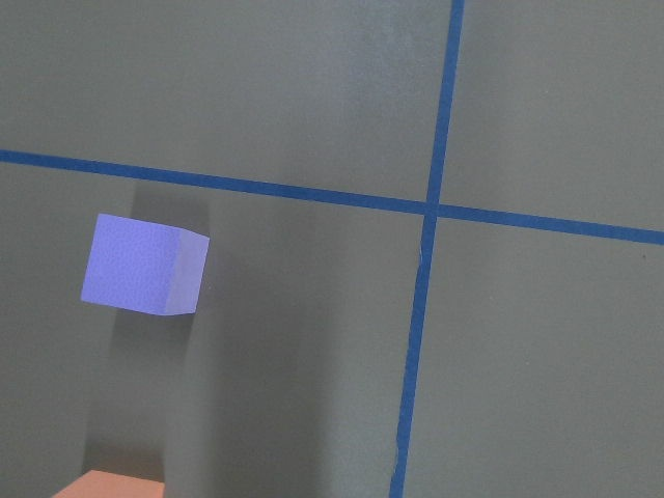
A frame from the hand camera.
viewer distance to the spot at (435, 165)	38.0 cm
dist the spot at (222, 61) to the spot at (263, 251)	16.2 cm
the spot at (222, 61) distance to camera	39.6 cm
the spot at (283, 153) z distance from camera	38.7 cm
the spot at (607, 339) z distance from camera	36.3 cm
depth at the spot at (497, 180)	37.6 cm
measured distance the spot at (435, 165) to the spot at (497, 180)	5.0 cm
